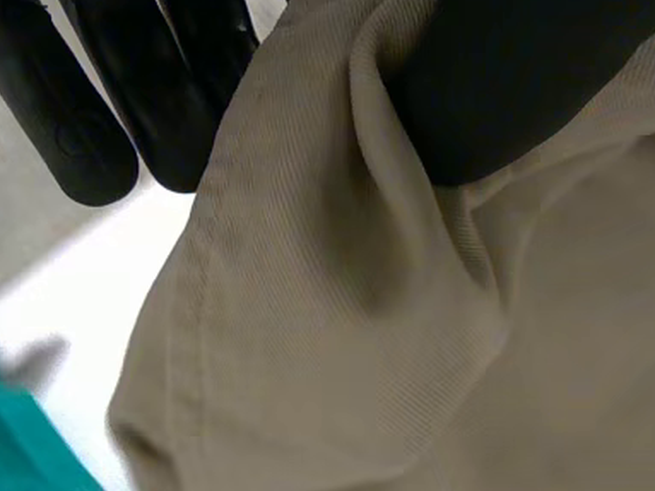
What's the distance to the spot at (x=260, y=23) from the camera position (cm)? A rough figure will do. 73 cm
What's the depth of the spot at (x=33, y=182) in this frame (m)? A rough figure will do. 0.62 m
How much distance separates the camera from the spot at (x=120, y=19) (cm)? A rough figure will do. 12 cm
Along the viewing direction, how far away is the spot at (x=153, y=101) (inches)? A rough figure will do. 5 in
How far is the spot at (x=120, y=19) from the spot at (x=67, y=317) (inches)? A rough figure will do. 17 in
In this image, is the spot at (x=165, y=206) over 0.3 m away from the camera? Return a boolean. True
